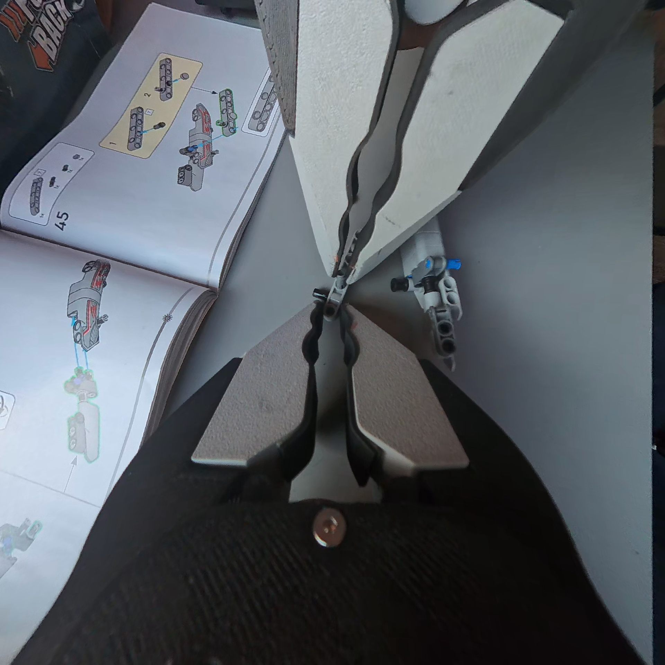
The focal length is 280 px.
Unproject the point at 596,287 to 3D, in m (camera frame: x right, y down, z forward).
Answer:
(0.156, -0.027, 0.165)

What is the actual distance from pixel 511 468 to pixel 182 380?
142 millimetres

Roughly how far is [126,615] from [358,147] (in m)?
0.120

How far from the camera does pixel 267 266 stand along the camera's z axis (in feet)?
0.526

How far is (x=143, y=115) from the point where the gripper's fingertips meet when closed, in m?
0.175

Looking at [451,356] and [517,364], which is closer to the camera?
[451,356]

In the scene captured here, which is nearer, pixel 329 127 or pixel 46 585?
pixel 329 127

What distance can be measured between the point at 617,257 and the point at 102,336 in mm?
283

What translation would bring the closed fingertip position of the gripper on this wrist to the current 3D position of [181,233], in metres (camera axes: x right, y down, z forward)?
(-0.083, -0.040, 0.002)

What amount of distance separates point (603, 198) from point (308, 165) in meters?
0.202

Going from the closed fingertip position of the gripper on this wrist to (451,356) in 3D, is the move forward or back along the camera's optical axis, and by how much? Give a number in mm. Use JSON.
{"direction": "back", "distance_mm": 24}

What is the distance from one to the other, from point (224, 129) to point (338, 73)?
0.445 ft

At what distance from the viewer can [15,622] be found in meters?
0.113

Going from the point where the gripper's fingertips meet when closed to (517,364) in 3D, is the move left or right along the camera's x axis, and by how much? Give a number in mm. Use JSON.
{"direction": "right", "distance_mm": 101}

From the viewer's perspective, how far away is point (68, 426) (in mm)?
124

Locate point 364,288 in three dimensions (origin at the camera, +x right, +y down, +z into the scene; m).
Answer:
(0.018, -0.025, 0.159)

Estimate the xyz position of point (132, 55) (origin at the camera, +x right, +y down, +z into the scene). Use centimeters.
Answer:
(-13.6, -18.8, 19.0)

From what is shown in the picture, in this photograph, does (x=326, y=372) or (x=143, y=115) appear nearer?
(x=326, y=372)

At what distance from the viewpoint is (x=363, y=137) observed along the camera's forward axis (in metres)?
0.089

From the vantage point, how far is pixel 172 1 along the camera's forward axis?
0.204m

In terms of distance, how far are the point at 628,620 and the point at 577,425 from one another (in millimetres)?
84

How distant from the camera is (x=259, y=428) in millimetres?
72

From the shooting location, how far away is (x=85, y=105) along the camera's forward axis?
181 mm

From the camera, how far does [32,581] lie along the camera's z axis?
116 mm

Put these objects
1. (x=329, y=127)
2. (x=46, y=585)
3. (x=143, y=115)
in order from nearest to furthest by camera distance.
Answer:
(x=329, y=127) → (x=46, y=585) → (x=143, y=115)

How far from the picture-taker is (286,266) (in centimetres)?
16.1

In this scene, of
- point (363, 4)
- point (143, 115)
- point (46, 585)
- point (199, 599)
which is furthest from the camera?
point (143, 115)
